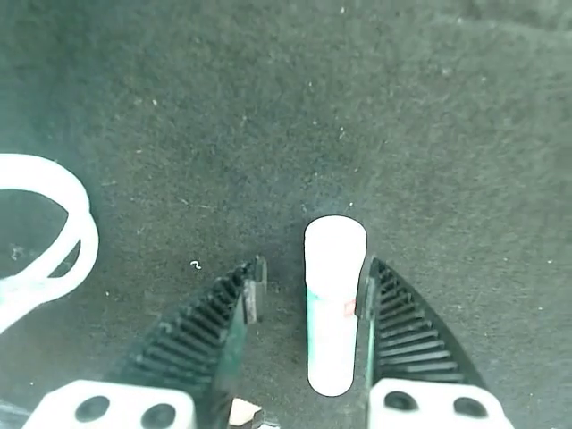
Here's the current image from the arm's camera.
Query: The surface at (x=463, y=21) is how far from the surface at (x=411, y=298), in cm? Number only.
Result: 8.1
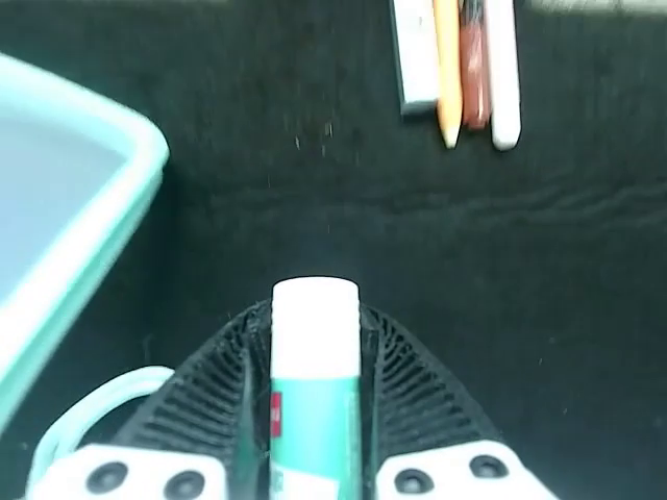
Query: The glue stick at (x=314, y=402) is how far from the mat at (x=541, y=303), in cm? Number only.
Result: 16.4
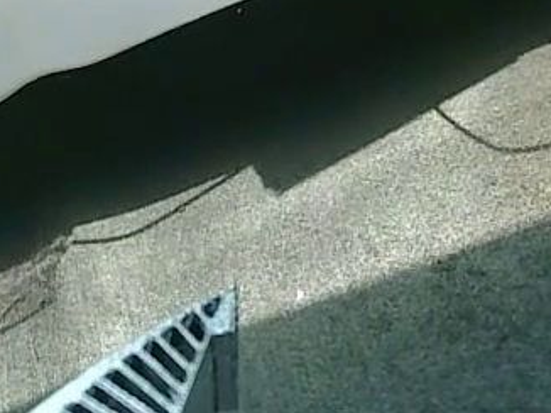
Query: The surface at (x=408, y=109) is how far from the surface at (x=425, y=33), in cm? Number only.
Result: 4.7
